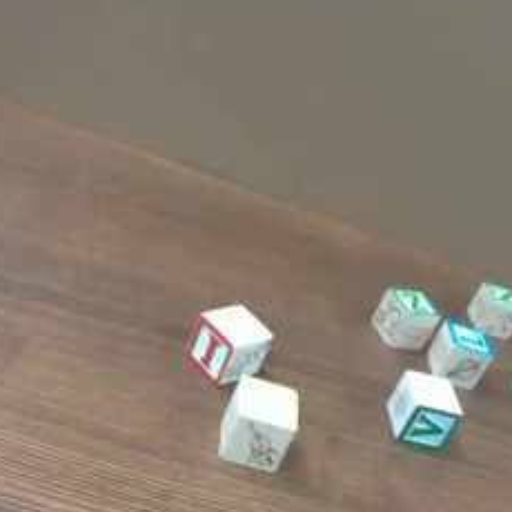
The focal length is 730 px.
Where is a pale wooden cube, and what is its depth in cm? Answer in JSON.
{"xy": [424, 408], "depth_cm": 39.8}
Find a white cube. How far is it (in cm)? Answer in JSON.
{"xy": [259, 419], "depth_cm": 33.5}
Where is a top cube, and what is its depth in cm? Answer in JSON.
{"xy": [497, 308], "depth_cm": 55.4}
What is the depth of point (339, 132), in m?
0.61
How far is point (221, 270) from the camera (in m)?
0.49
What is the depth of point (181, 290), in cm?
45.5
